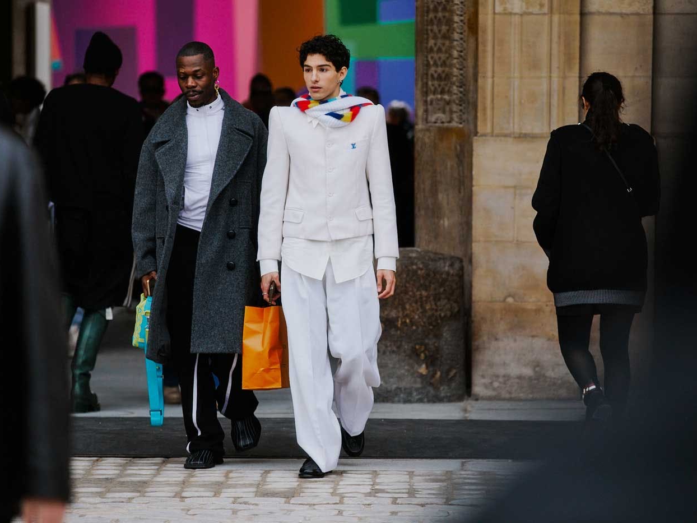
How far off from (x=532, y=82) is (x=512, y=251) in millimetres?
978

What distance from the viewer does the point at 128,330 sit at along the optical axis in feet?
72.9

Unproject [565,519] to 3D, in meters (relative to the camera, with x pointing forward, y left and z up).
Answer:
(2.64, -0.22, -0.26)

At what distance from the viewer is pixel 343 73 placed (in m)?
11.2

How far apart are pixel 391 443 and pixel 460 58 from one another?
11.6ft

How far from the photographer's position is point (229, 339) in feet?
37.0

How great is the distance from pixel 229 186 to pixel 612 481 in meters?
8.71

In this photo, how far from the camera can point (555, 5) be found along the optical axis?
1489cm

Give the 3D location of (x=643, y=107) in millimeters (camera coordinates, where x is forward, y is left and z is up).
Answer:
(14988, -1699, 884)

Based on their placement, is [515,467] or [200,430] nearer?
[515,467]

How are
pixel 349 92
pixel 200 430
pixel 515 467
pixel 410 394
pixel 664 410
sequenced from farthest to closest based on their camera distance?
pixel 349 92 > pixel 410 394 > pixel 200 430 > pixel 515 467 > pixel 664 410

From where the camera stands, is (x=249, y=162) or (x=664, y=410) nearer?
(x=664, y=410)

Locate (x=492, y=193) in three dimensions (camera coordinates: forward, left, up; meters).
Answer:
(14.99, -0.83, 0.39)

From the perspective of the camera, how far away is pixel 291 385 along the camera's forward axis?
35.8ft

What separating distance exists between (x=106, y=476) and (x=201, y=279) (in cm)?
94

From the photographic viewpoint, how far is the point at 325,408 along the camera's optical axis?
1089 cm

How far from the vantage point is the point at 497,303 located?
49.5 feet

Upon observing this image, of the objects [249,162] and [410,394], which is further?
[410,394]

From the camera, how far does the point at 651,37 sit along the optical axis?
14.9 metres

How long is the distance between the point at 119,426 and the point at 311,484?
9.51 ft

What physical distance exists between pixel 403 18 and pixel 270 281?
13841mm

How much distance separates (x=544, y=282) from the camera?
15045 mm

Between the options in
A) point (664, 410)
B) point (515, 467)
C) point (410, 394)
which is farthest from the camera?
point (410, 394)
